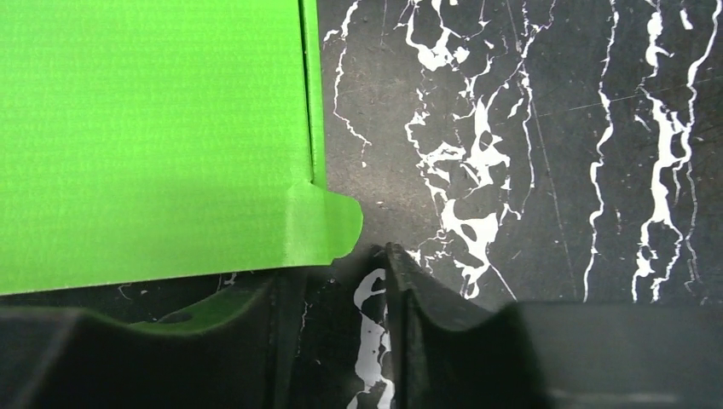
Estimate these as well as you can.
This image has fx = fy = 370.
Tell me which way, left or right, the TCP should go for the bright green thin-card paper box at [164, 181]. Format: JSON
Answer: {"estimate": "left"}
